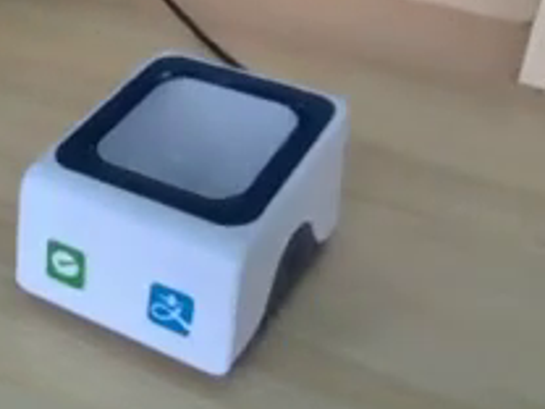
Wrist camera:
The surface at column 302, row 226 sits 334 millimetres from the camera.
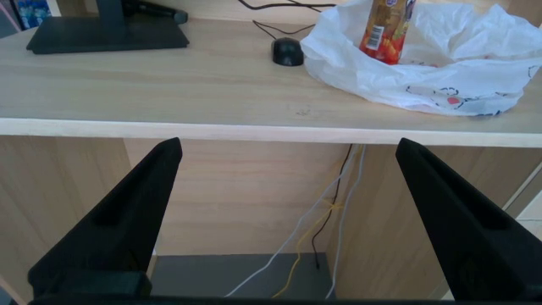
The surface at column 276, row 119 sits 304 millimetres from the camera.
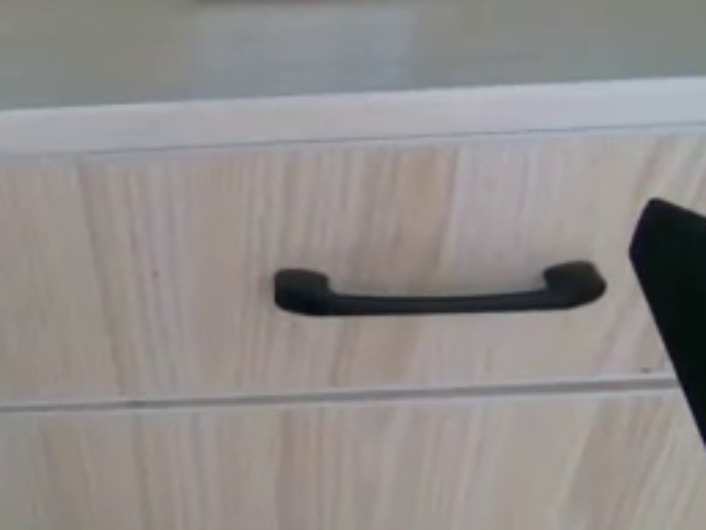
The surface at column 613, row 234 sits 401 millimetres from the camera.
